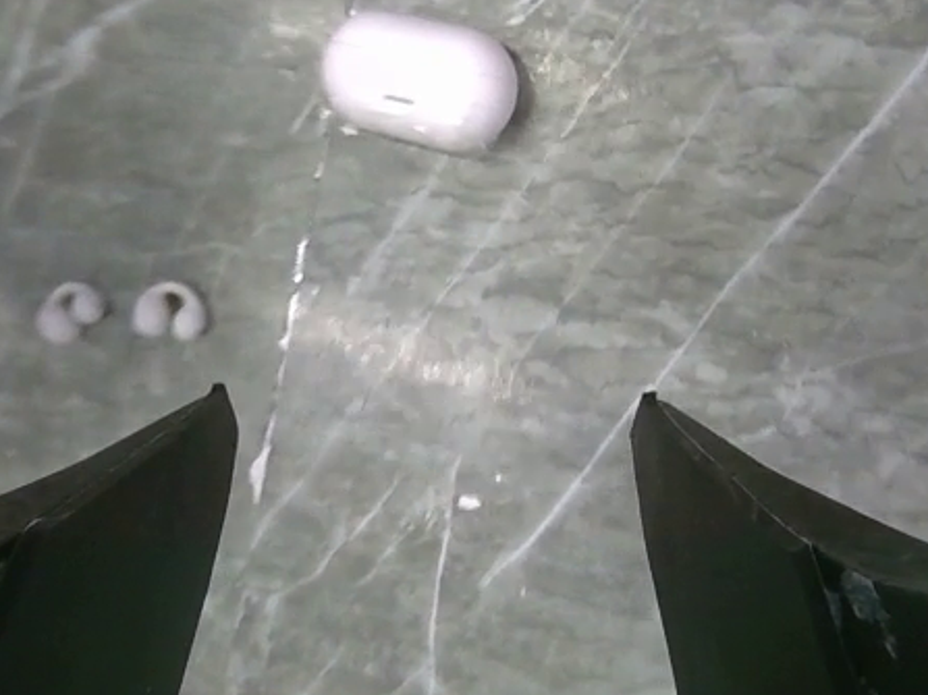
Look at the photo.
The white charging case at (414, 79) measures 3.8 cm across.
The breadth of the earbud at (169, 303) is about 2.9 cm.
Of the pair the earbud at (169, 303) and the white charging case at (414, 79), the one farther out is the earbud.
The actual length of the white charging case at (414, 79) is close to 6.6 cm.
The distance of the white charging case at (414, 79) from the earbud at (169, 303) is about 13.8 cm.
